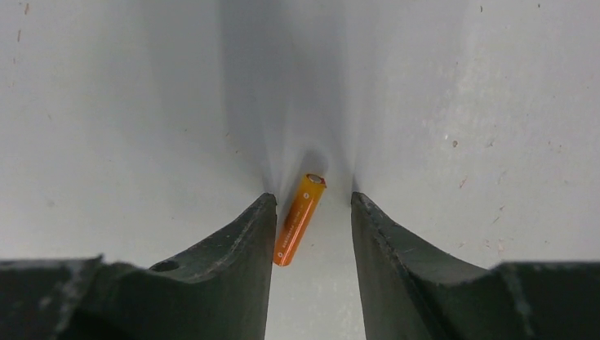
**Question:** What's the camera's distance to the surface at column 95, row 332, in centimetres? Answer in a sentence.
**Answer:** Along the camera's viewing axis, the surface at column 95, row 332 is 3.4 cm out.

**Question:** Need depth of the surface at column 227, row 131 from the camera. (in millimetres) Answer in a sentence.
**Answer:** Relative to the camera, the surface at column 227, row 131 sits at a depth of 145 mm.

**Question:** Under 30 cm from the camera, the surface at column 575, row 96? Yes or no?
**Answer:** yes

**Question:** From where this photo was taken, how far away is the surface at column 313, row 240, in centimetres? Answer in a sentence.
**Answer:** Looking through the camera, the surface at column 313, row 240 is about 16.0 cm away.

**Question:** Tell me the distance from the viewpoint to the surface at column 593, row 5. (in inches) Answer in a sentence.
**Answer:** The range from the camera to the surface at column 593, row 5 is 4.5 in.

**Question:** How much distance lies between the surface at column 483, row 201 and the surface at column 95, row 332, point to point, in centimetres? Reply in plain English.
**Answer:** Straight-line distance, the surface at column 483, row 201 to the surface at column 95, row 332: 14.8 cm.

